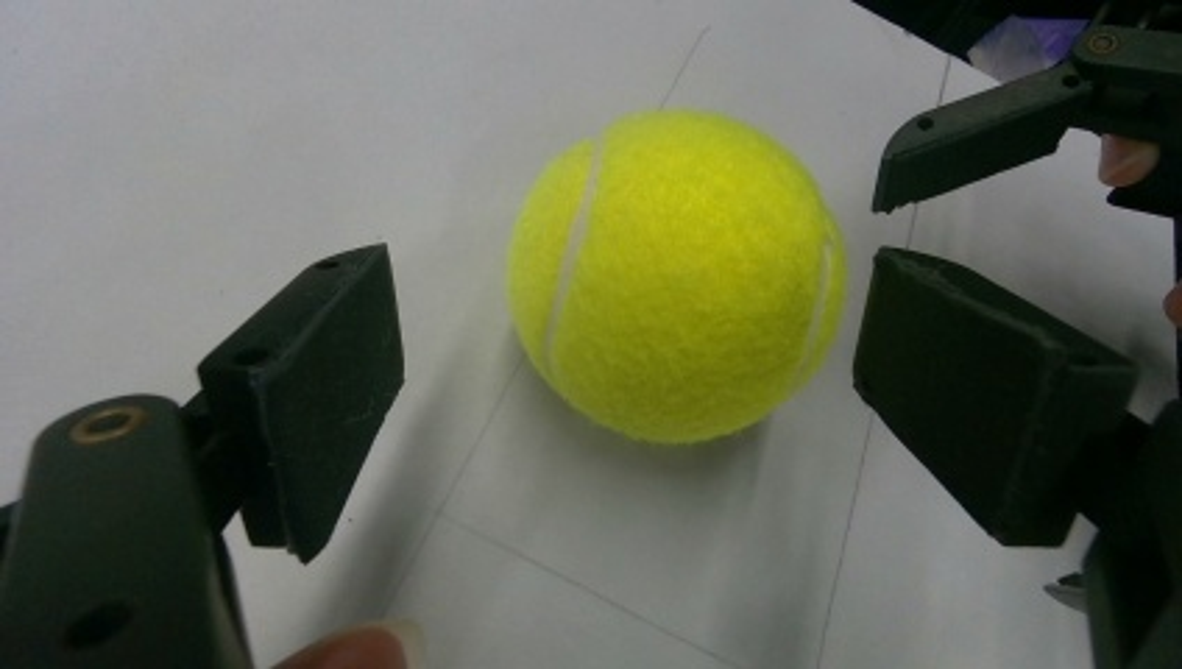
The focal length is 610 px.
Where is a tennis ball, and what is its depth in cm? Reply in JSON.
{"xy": [678, 255], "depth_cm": 9.6}
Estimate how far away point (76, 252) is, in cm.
12.8
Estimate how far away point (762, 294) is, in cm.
9.9
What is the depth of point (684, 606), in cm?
13.5
